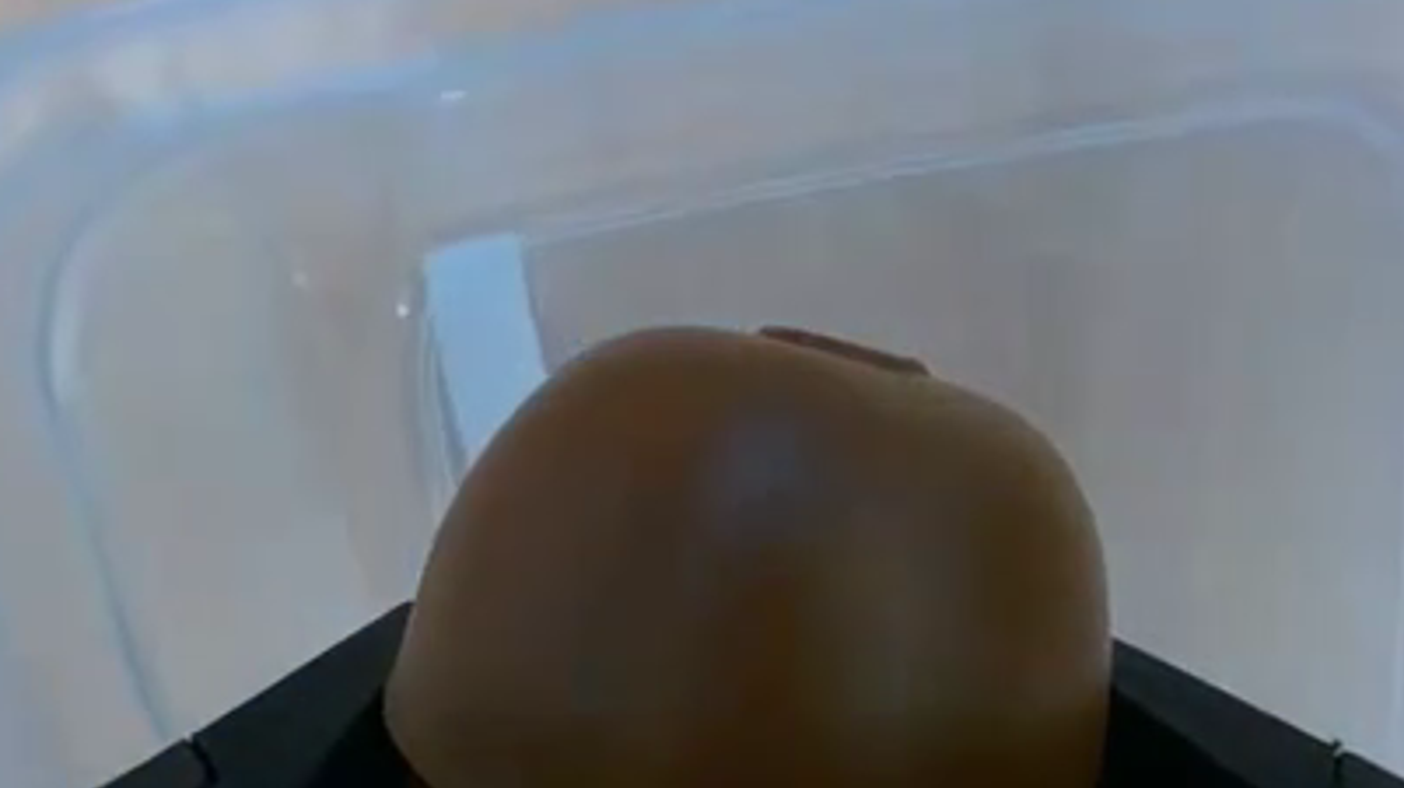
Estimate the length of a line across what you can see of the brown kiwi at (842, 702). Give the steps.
Actual span ≈ 5.1 cm
Endpoints: (386, 702), (1108, 702)
Span in pixels = 1108 - 386 = 722 px
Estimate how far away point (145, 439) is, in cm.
14.3
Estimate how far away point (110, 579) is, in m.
0.15
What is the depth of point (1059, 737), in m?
0.08
